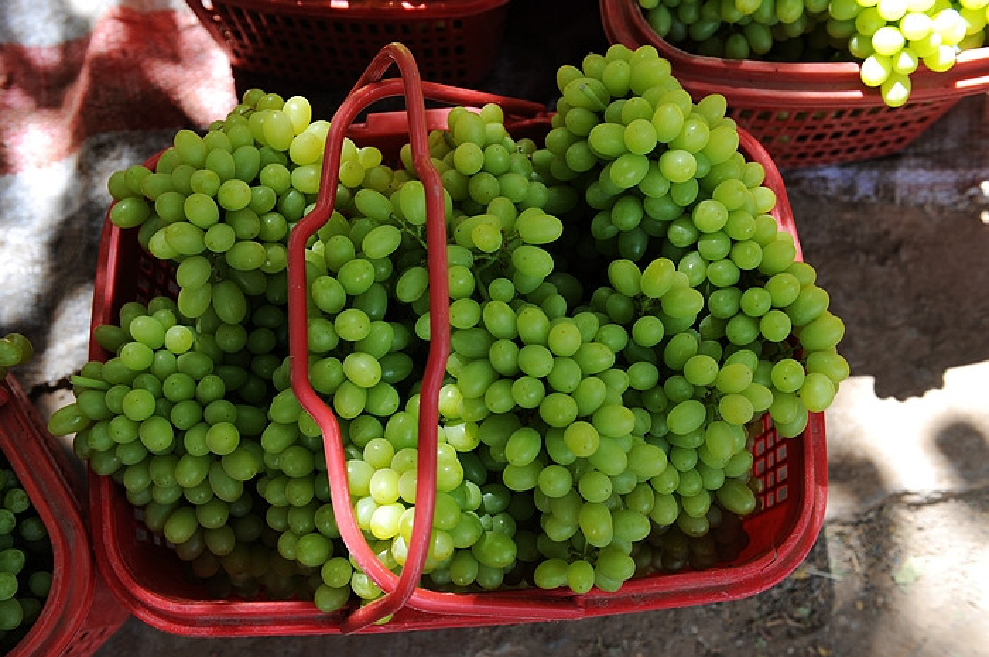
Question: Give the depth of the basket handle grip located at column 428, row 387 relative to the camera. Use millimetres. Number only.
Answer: 512

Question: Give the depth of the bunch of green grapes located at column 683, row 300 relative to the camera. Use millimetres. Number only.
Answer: 595

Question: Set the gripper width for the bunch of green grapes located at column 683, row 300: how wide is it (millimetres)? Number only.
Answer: 125

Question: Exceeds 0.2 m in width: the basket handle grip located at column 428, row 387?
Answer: No.

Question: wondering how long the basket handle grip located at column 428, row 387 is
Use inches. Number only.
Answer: 9.9

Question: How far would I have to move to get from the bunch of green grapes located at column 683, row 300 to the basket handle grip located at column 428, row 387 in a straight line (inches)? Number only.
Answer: 6.2

